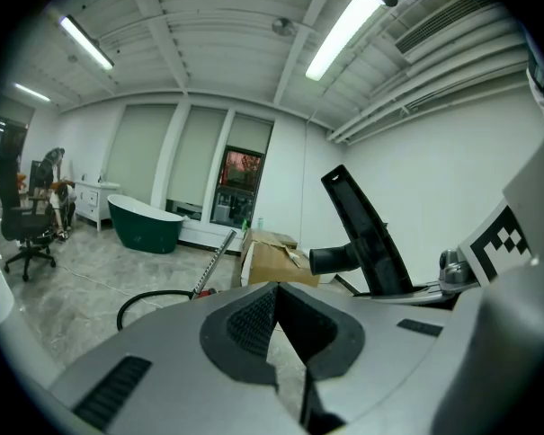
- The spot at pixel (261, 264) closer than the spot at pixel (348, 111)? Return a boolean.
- True
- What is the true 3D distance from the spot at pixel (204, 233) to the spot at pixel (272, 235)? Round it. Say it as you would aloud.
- One hundred twenty-four centimetres
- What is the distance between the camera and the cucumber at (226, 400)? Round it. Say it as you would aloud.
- Can't see any cucumber
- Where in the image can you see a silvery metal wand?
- (215, 259)
